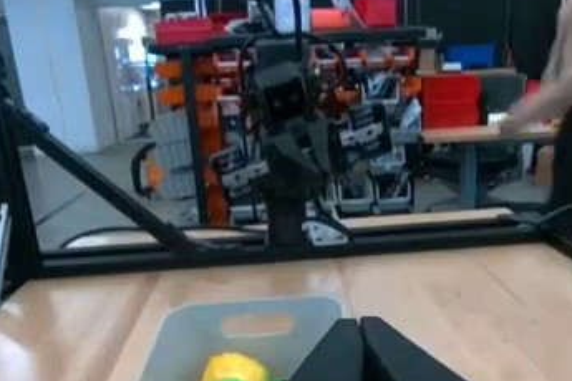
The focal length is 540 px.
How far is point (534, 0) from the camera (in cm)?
353.9
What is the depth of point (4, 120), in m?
0.64
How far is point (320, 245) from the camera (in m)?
0.73
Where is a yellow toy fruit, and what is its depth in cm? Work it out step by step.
Position in the image: (229, 366)
Opposite edges: (202, 377), (267, 375)
Apparent span = sqrt((267 - 202)^2 + (377 - 375)^2) = 65 px
Actual span: about 4.7 cm
Depth = focal length * actual span / apparent span = 540 * 4.7 / 65 = 39.0 cm
